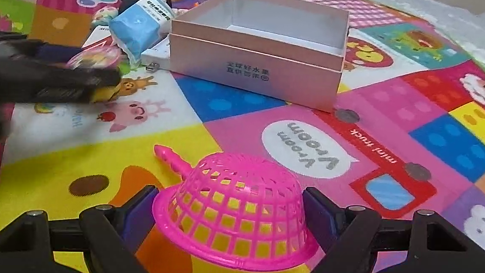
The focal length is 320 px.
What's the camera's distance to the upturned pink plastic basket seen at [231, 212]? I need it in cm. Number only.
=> 11.8
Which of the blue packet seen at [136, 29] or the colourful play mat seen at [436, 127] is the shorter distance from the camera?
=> colourful play mat
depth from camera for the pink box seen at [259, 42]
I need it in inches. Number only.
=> 12.3
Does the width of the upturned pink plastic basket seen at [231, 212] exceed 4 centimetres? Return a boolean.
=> True
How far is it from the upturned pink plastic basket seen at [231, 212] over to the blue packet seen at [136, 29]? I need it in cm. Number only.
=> 34.1
